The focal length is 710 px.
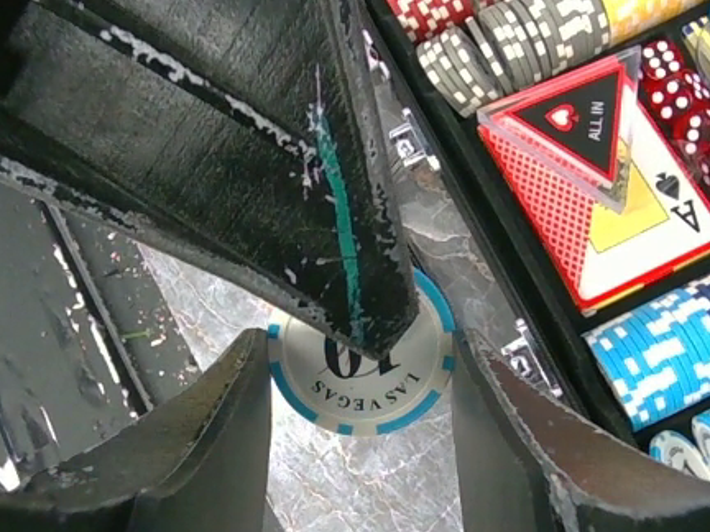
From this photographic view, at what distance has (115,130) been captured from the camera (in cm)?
10.3

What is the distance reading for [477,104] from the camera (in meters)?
0.300

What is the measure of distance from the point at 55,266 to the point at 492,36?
23.6 centimetres

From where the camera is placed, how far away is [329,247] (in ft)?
0.372

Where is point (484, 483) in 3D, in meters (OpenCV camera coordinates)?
(0.018, 0.030, 0.098)

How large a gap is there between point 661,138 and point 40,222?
0.297m

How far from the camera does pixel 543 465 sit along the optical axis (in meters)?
0.076

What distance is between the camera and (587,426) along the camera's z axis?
0.092 metres

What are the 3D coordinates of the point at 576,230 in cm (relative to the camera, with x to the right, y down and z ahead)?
(8.8, -1.4, 28.0)

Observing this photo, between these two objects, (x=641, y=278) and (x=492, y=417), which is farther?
(x=641, y=278)

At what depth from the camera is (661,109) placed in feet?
0.954

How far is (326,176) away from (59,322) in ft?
0.913

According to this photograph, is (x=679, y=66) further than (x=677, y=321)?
Yes

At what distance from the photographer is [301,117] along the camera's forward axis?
0.105 metres

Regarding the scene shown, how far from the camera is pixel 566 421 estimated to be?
9.3 cm

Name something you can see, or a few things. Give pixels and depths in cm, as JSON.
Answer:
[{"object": "card deck", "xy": [617, 186], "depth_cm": 27.6}]

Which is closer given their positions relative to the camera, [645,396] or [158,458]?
[158,458]
